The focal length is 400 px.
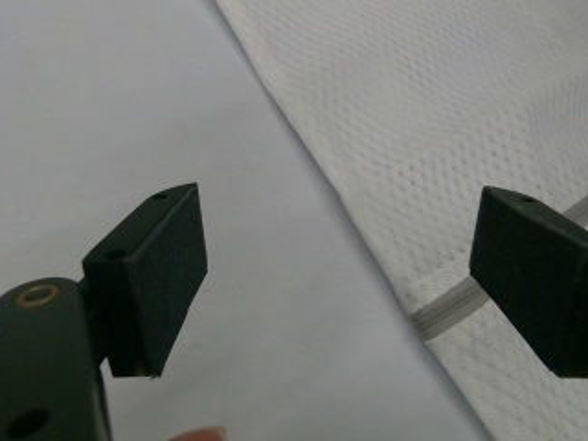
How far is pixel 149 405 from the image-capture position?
0.472 feet

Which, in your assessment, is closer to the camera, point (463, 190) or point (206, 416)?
point (206, 416)

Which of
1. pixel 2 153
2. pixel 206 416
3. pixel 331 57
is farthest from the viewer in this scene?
pixel 331 57

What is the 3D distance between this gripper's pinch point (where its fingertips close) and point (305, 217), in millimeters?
72

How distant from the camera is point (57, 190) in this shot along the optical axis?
0.172 meters

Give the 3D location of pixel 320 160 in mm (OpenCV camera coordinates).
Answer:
(13, -29, 194)

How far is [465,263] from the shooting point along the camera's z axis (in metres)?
0.180

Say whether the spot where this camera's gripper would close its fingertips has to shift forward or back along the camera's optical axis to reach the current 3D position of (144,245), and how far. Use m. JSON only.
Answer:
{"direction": "back", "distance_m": 0.033}

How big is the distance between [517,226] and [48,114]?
19.6cm

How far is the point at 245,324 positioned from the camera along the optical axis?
0.522 feet

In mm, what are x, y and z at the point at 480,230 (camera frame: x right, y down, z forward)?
(49, 3, 102)

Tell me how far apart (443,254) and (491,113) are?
9.8cm

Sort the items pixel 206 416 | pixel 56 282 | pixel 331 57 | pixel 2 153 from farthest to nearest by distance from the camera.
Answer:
pixel 331 57 > pixel 2 153 > pixel 206 416 > pixel 56 282

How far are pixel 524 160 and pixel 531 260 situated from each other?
15.3cm

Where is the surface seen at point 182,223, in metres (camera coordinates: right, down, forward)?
(-0.026, 0.001, 0.095)

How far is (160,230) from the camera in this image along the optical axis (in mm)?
84

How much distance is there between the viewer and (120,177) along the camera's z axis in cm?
17.8

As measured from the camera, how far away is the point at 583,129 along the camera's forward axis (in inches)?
8.95

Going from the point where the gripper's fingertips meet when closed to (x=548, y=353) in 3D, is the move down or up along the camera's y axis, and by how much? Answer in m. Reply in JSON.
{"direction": "down", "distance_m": 0.025}

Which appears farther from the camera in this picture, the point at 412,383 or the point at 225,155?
the point at 225,155

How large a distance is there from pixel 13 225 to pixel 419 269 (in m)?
0.170

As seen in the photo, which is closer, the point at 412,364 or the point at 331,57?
the point at 412,364

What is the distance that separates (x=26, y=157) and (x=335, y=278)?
143 millimetres

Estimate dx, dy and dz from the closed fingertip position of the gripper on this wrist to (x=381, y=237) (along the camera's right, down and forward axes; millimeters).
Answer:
(25, 6, 70)

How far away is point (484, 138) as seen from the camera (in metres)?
0.213

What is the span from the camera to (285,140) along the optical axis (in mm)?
197

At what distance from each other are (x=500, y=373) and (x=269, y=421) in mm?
97
